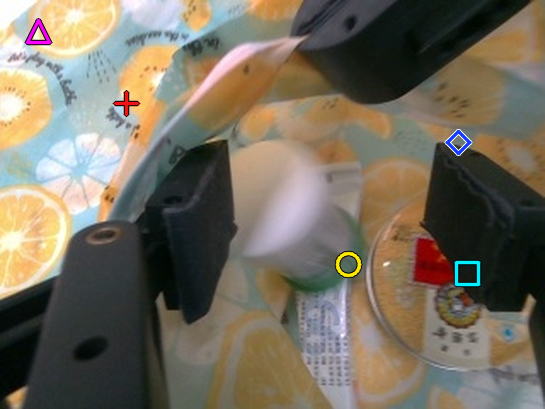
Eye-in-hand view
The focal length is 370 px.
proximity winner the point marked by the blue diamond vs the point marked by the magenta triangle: the point marked by the blue diamond
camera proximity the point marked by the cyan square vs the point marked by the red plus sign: the point marked by the cyan square
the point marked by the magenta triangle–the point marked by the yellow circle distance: 20.8 cm
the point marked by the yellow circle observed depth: 15.8 cm
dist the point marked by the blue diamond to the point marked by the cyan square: 12.0 cm
